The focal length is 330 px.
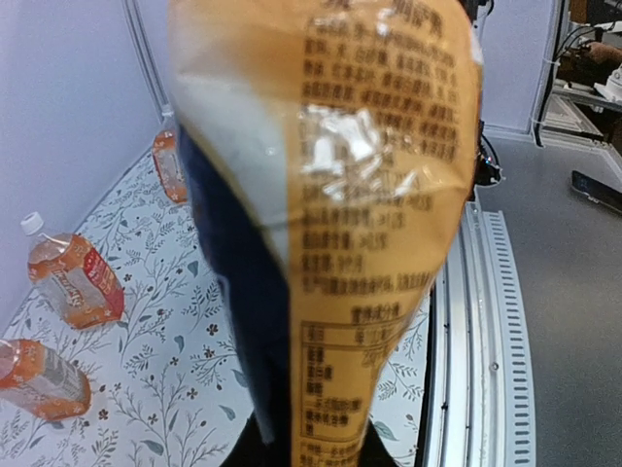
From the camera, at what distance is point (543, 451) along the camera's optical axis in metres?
0.243

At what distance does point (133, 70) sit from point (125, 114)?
12.8cm

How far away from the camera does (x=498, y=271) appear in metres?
0.425

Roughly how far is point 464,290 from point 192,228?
1.485ft

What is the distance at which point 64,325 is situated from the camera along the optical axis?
435 mm

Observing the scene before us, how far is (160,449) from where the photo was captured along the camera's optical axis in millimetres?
300

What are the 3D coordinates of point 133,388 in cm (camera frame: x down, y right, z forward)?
(20.8, -22.8, 35.8)

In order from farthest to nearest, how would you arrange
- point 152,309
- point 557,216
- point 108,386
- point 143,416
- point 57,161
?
point 57,161
point 557,216
point 152,309
point 108,386
point 143,416

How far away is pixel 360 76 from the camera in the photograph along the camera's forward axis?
0.112ft

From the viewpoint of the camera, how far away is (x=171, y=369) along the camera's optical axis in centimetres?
37.8

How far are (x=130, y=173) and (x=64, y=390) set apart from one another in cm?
58.6

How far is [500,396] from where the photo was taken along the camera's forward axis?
30.3cm

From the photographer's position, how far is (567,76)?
92.8 centimetres

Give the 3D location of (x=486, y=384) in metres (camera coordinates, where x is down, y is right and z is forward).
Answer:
(0.179, 0.206, 0.316)

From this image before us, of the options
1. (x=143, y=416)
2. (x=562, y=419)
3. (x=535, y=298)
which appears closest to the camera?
(x=562, y=419)

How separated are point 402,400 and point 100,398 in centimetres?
38.7

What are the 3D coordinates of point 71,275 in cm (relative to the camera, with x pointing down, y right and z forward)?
(6.2, -31.5, 36.2)

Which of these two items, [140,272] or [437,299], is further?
[140,272]

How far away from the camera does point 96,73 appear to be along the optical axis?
2.055 ft

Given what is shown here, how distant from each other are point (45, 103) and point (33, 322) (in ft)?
1.430

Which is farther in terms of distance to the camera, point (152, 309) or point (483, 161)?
point (483, 161)

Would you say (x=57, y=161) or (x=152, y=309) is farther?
(x=57, y=161)

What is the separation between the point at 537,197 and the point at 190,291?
2.074 feet
